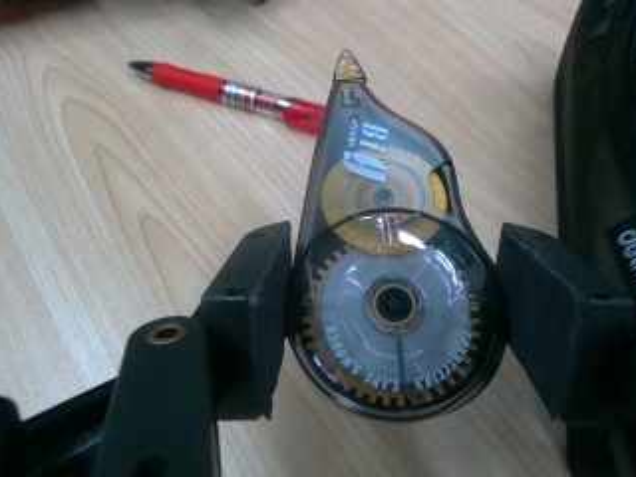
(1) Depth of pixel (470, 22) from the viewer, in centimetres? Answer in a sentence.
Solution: Looking through the camera, pixel (470, 22) is about 25.7 cm away.
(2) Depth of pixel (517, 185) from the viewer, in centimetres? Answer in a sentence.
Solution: Looking through the camera, pixel (517, 185) is about 19.3 cm away.
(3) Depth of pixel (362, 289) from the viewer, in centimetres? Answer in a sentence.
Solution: Looking through the camera, pixel (362, 289) is about 8.7 cm away.
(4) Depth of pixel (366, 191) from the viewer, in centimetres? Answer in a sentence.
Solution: Looking through the camera, pixel (366, 191) is about 9.8 cm away.
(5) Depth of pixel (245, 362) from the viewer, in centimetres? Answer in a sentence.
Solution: Looking through the camera, pixel (245, 362) is about 7.3 cm away.
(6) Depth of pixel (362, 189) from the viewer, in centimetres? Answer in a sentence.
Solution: Looking through the camera, pixel (362, 189) is about 9.9 cm away.
